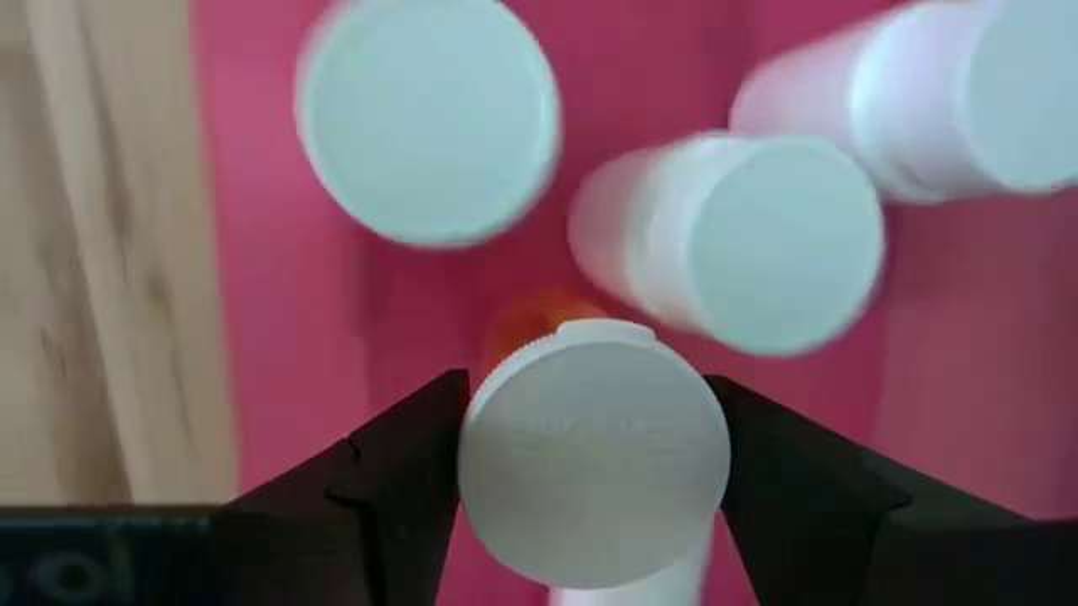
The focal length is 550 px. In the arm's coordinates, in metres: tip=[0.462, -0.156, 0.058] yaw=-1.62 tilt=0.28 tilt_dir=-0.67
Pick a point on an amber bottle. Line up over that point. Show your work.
Amber bottle: at (593, 453)
Spot straight below the gripper: (593, 403)
Offset right in the image ≈ -0.007 m
Offset up in the image ≈ 0.000 m
Image right, in the arm's axes = (cos(yaw), sin(yaw)) = (cos(-1.62), sin(-1.62)) = (-0.049, -0.999)
Image up, in the arm's axes = (-sin(yaw), cos(yaw)) = (0.999, -0.049)
Move = offset right · image right + offset up · image up = -0.007 · (-0.049, -0.999) + 0.000 · (0.999, -0.049) = (0.000, 0.007) m
Goal = tip + move = (0.462, -0.156) + (0.000, 0.007) = (0.462, -0.149) m
Length of the move = √(0.000² + 0.007²) = 0.007 m
Lined up already (within 0.02 m)? 0.007 < 0.02, so yes
